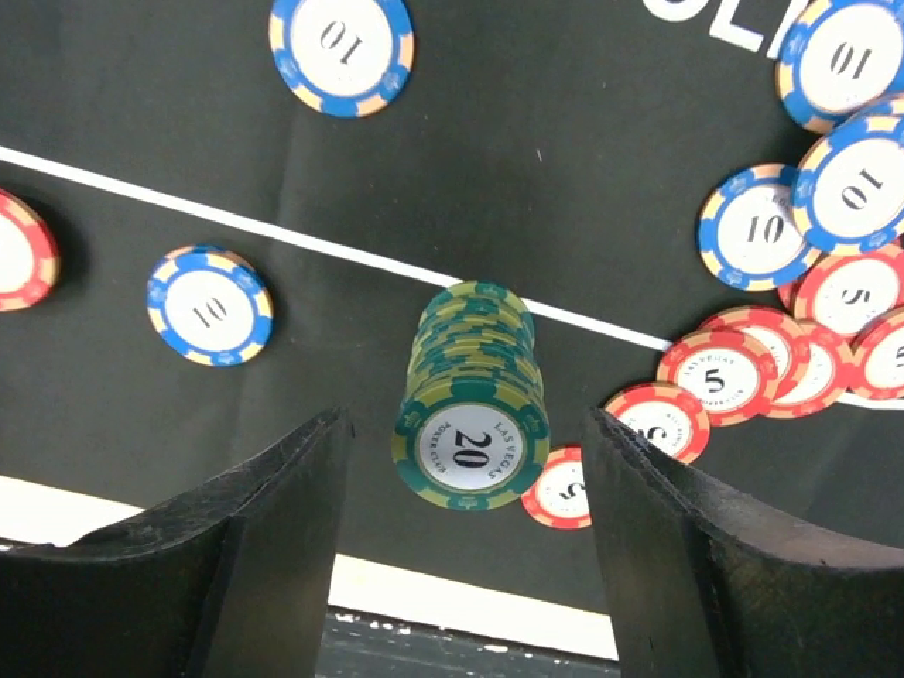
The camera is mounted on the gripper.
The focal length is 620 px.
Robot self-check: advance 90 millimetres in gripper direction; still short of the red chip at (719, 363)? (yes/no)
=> No.
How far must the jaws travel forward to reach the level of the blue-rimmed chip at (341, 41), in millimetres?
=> Close to 96 millimetres.
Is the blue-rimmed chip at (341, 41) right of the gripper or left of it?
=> Confirmed: left.
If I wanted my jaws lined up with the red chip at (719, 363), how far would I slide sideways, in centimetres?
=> Best guess: 8.7 centimetres to the right.
